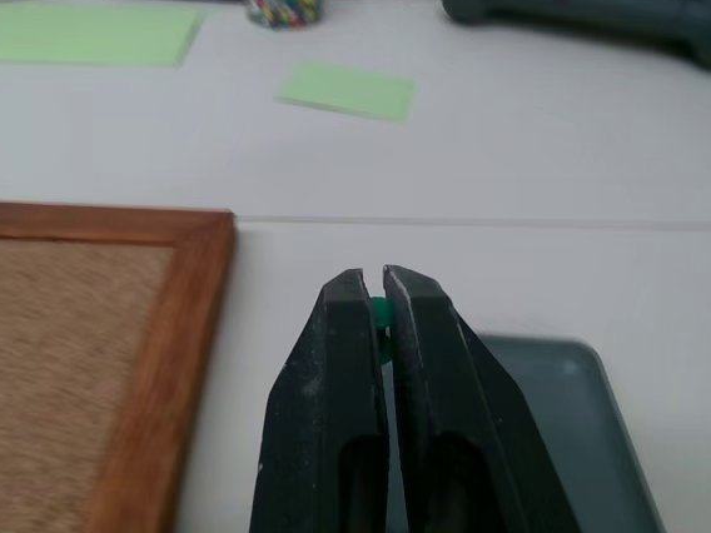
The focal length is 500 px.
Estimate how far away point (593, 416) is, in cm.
14.6
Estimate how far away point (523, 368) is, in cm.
15.6
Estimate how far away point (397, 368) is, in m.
0.078
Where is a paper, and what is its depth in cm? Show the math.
Pixel: (321, 85)
Opposite edges: (288, 80), (409, 101)
Span in the image = sqrt((409 - 288)^2 + (101 - 80)^2) = 123 px
True span: about 7.5 cm
Distance from the camera = focal length * true span / span in the image = 500 * 7.5 / 123 = 30.5 cm
